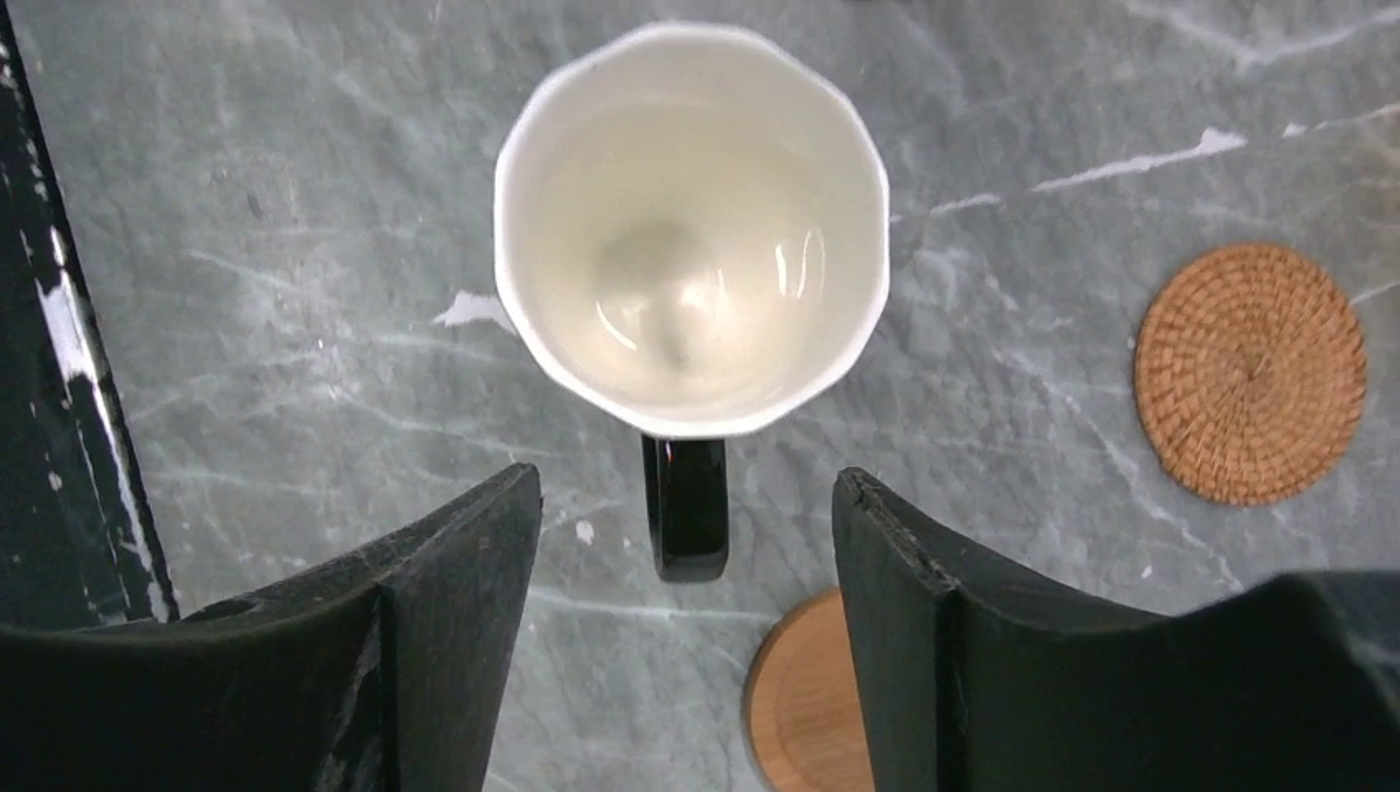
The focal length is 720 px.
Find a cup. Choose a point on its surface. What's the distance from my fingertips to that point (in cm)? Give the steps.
Where the fingertips would meet: at (685, 483), depth ≈ 14.9 cm
Cup: at (639, 127), depth ≈ 15.9 cm
Forward = object depth − fingertip depth = 15.9 − 14.9 = 1.0 cm
Right of the fingertips ≈ -1.1 cm
Down from the fingertips ≈ -7.8 cm
Total distance = √(forward² + right² + down²) = √(1.0² + (-1.1)² + (-7.8)²) = 7.9 cm
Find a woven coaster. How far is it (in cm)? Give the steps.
Pixel: (1252, 355)
Edge pixels: (1250, 245), (1250, 504)
Apparent size = 504 − 245 = 259 px
Actual size ≈ 10.6 cm
Distance from the camera = focal length × actual size ÷ apparent size = 720 × 10.6 ÷ 259 = 29.5 cm
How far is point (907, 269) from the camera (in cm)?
27.0
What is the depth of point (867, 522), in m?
0.11
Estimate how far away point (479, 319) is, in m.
0.25
